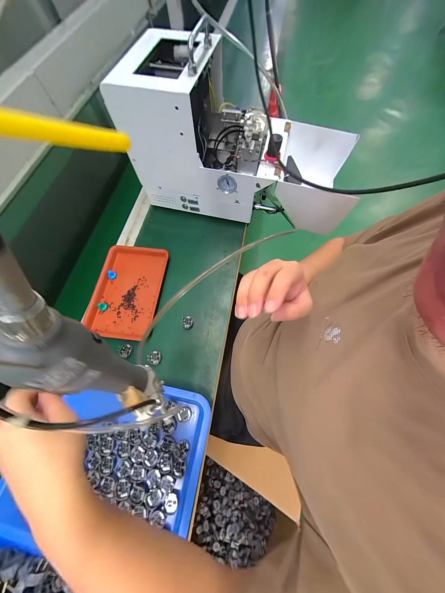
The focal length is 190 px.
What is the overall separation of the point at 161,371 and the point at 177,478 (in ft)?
0.608

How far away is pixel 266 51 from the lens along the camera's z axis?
997mm

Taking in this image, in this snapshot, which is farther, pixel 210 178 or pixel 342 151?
pixel 342 151

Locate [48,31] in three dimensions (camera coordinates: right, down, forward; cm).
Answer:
(-61.5, -93.7, 68.8)

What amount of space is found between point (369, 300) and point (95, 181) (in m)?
0.749

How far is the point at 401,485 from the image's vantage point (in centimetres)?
13.4

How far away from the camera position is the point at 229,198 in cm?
48.3

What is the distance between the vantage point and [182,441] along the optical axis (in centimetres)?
36.5

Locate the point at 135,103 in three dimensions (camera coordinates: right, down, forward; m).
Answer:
(-0.152, -0.336, 0.339)

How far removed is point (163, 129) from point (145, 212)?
270 mm

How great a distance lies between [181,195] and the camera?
0.508m

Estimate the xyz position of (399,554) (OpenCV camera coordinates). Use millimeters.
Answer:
(112, 163, 123)

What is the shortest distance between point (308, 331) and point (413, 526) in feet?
0.604

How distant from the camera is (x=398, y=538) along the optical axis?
0.413 ft

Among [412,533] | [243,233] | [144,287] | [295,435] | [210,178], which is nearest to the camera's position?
[412,533]

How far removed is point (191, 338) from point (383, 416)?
348 millimetres

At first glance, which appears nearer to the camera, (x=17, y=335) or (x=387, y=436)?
(x=17, y=335)

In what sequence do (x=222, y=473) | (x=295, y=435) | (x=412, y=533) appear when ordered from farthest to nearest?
(x=222, y=473) → (x=295, y=435) → (x=412, y=533)

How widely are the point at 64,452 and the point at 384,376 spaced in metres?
0.328

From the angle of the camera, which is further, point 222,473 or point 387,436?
point 222,473

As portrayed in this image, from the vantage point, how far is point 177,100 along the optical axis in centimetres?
32.0

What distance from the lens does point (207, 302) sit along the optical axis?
473mm

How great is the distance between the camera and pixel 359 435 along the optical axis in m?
0.170
